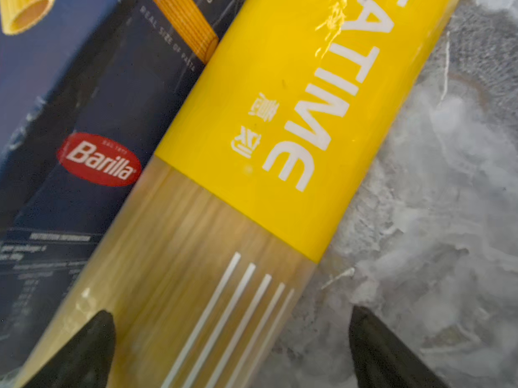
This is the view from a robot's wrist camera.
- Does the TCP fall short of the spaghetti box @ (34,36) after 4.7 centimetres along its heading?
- no
